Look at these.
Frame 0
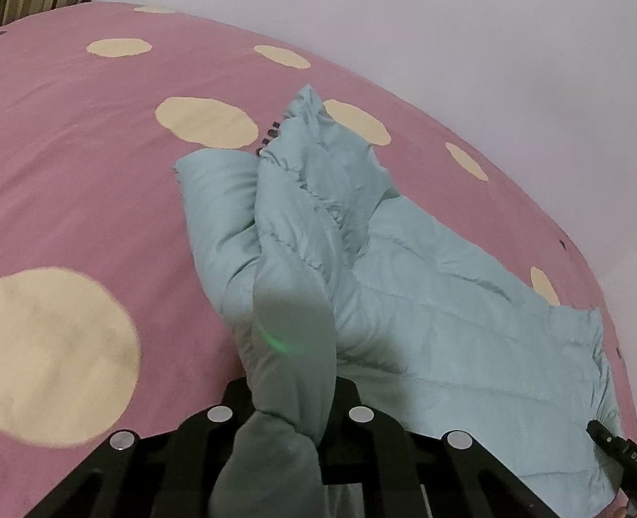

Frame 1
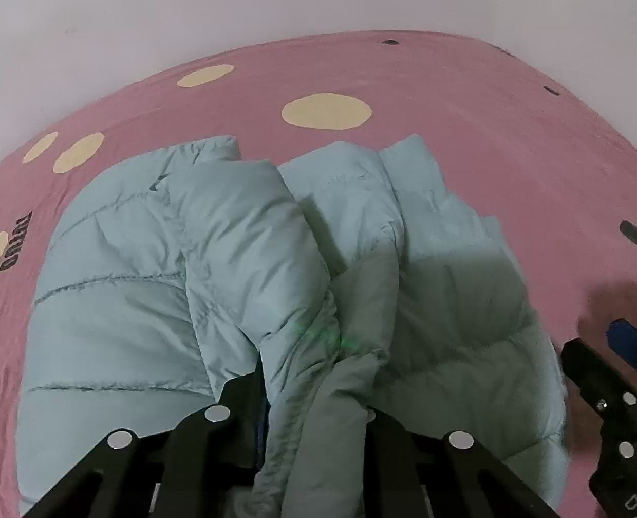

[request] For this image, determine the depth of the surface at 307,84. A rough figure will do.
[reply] Approx. 0.39 meters
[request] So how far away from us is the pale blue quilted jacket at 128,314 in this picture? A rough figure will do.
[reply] Approx. 0.10 meters
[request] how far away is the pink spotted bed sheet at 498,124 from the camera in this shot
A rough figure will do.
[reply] Approx. 0.32 meters
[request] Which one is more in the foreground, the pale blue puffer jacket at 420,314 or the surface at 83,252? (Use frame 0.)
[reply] The surface at 83,252
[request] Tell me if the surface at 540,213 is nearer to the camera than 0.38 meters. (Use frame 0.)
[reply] No
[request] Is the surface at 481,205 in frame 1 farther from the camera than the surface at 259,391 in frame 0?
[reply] Yes
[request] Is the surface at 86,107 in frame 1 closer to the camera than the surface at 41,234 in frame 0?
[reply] No
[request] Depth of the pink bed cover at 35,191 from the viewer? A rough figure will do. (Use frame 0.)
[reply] Approx. 0.15 meters
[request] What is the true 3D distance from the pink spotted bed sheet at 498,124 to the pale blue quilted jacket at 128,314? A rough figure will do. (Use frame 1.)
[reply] Approx. 0.42 meters
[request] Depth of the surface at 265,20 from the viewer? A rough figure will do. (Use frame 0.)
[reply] Approx. 0.58 meters
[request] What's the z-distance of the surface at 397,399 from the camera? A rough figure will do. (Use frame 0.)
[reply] Approx. 0.15 meters
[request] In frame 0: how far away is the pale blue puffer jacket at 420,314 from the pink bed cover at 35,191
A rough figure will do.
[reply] Approx. 0.27 meters
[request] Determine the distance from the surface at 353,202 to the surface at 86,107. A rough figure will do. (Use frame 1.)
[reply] Approx. 0.74 meters
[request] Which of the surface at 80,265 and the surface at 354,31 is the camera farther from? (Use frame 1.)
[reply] The surface at 354,31
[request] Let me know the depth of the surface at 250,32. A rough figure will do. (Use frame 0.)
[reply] Approx. 0.59 meters
